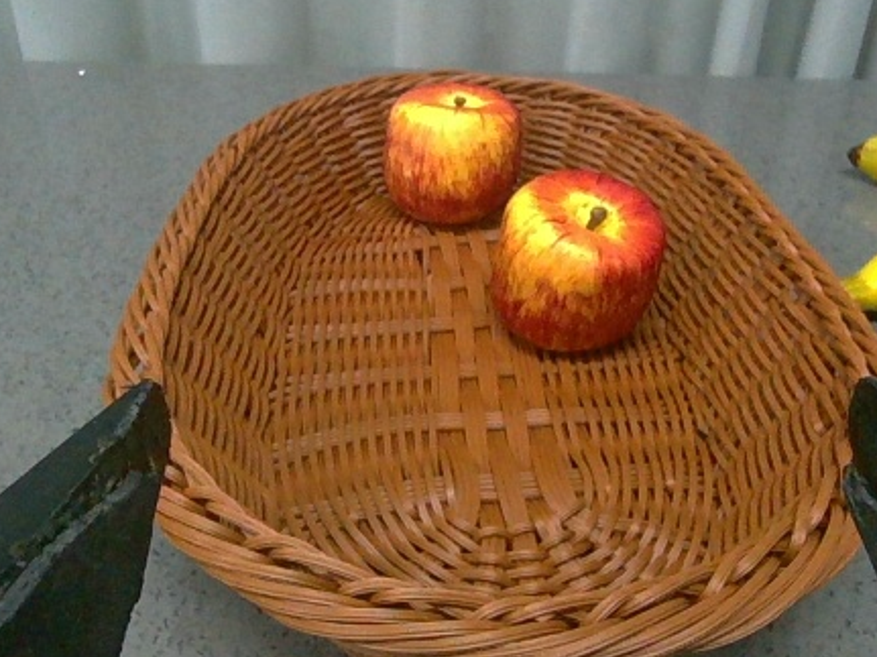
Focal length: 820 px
1. Quick one: gripper-relative move to the apple basket at (x=501, y=517), all three components?
(a) right 2 cm / up 14 cm / forward 10 cm (b) right 2 cm / down 14 cm / forward 10 cm
b
